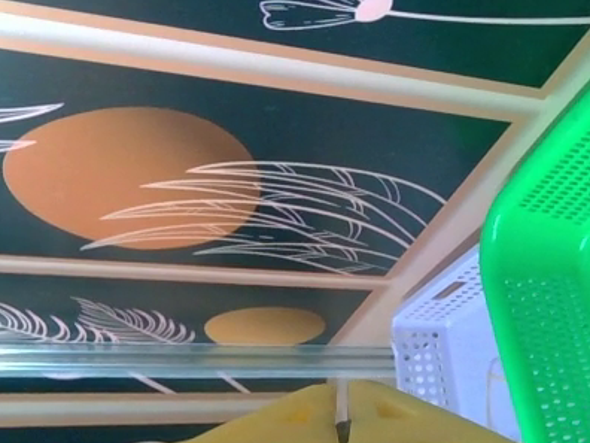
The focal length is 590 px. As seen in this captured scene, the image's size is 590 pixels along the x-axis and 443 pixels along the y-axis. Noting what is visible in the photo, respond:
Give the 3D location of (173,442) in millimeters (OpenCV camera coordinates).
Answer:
(-174, 318, 874)

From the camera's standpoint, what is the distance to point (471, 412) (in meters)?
0.731

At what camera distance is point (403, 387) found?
0.757m

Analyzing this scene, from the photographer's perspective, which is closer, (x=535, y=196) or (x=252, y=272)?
(x=535, y=196)

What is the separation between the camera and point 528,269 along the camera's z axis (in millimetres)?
549

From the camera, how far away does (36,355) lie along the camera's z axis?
87.1 centimetres

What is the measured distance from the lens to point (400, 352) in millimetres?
775

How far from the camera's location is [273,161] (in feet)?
1.748

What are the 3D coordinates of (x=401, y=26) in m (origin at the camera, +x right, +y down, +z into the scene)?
(0.075, -0.137, 0.405)

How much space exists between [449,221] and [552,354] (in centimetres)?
18.7

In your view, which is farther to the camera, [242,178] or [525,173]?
[242,178]

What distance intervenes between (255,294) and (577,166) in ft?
1.438

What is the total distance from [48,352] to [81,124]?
0.510 m

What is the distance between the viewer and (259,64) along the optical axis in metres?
0.431

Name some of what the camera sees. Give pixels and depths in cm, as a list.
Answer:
- green basket (554, 325): 52.4 cm
- lilac basket (443, 348): 79.3 cm

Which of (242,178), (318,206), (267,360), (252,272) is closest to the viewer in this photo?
(242,178)

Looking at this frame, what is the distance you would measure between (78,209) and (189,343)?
0.392 meters

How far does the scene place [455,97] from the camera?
47.2cm
